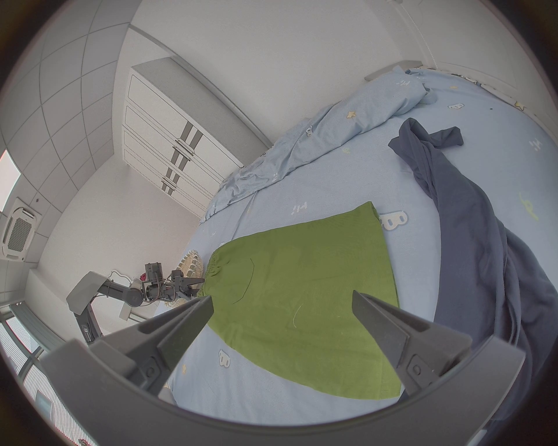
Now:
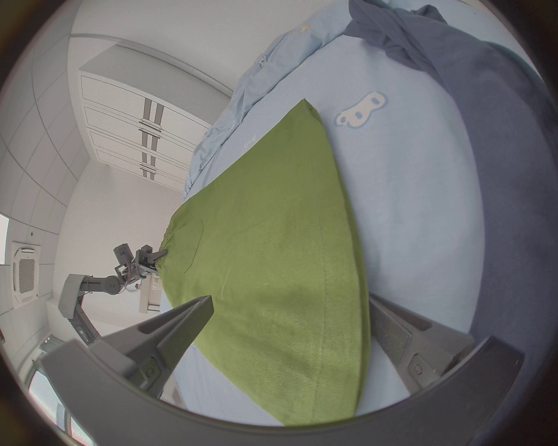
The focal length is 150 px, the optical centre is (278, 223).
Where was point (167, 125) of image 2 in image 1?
[201, 151]
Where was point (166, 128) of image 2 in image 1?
[199, 154]
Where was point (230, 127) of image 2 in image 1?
[270, 179]
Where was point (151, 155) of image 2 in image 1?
[176, 173]
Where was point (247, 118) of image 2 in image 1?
[290, 178]
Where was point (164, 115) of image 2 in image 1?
[200, 142]
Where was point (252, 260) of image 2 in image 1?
[320, 302]
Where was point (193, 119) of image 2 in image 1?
[226, 153]
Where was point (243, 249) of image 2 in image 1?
[310, 294]
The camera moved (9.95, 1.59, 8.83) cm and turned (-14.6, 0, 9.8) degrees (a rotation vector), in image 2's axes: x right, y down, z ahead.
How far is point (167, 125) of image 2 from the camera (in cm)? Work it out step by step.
In image 1: (201, 151)
Lens distortion: too large to triangulate
Estimated depth ~ 99.2 cm
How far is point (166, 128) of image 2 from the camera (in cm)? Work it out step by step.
In image 1: (199, 154)
Lens distortion: too large to triangulate
Estimated depth ~ 102.7 cm
